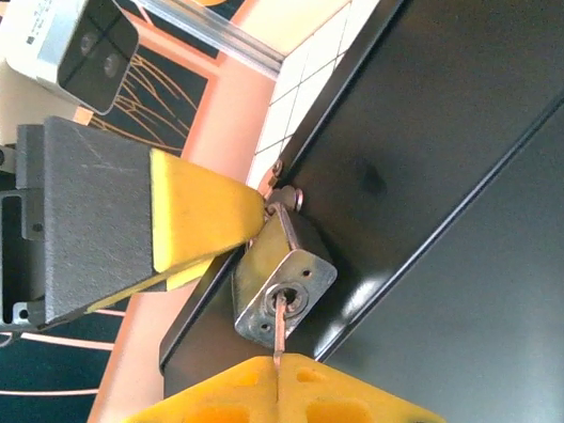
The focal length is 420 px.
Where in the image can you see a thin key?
[278,332]

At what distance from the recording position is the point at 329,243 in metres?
0.130

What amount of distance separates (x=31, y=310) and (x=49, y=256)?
0.020m

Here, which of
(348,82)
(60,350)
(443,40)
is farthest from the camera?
(60,350)

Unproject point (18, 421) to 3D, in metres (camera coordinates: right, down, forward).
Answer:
(-0.392, 0.312, 0.598)

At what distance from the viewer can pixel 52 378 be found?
62.6 centimetres

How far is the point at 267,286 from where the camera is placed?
0.118 meters

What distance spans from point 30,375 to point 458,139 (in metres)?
0.713

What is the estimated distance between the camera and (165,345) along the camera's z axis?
0.690ft

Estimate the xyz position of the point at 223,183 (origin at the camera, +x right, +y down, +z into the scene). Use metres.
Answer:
(-0.018, -0.009, 0.131)

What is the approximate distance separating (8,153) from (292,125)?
53.6 cm

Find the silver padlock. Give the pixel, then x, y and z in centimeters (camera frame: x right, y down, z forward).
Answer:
[283,280], at (0.0, 1.9, 11.7)

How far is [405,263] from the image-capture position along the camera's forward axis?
0.349 ft

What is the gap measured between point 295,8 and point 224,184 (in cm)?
68.6

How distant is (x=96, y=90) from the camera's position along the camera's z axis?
181 millimetres

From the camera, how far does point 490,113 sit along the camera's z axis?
9.8 cm

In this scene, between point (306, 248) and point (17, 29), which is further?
point (17, 29)

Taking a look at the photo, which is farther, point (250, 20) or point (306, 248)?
point (250, 20)

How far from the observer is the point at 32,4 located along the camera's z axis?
159mm
